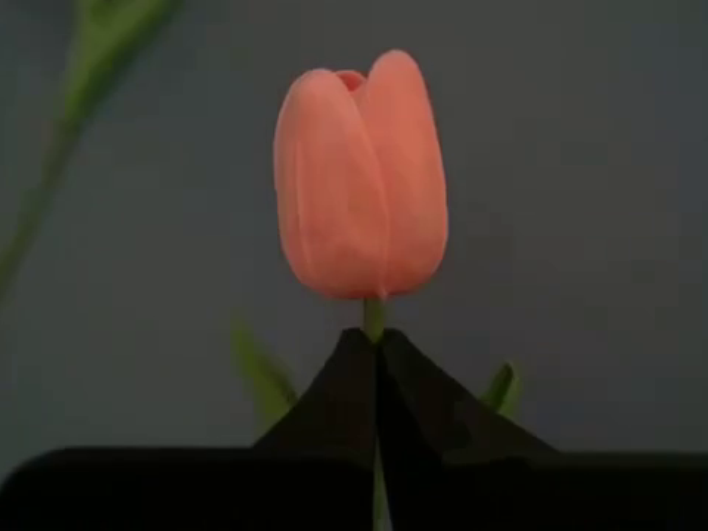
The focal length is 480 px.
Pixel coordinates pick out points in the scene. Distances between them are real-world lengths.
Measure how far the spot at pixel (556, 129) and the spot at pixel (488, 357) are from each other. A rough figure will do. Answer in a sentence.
Going straight from the spot at pixel (556, 129) to the spot at pixel (488, 357) covers 96 millimetres.
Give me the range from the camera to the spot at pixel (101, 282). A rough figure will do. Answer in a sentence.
From the viewpoint of this photo, the spot at pixel (101, 282) is 221 millimetres away.
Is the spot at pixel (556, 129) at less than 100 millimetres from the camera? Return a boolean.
False
